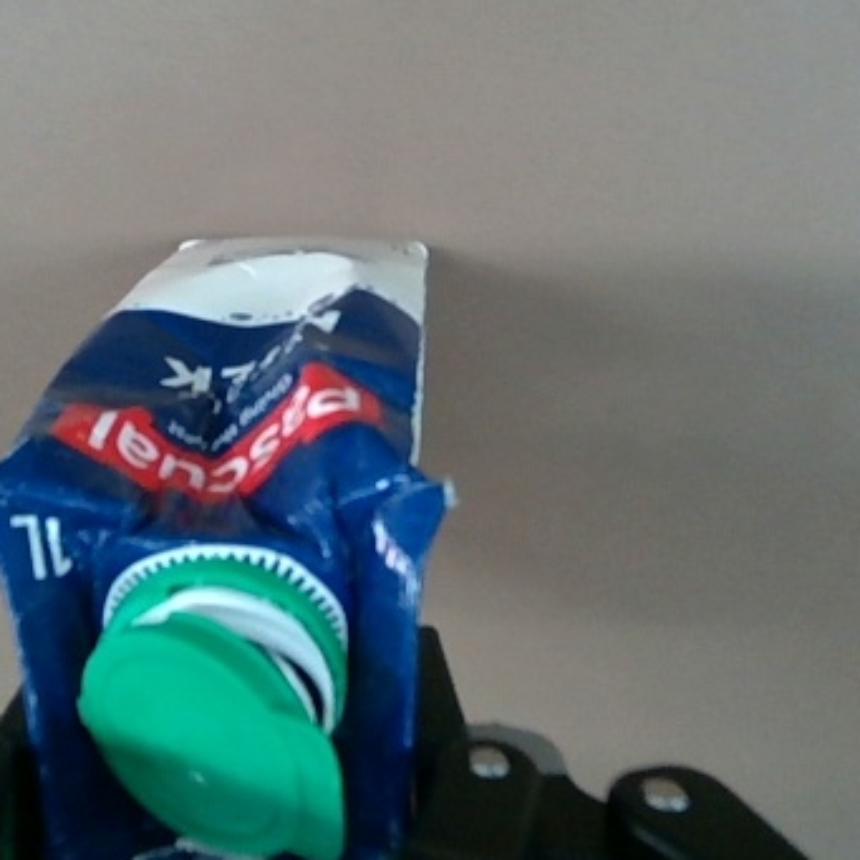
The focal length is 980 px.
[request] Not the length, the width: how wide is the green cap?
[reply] 3 centimetres
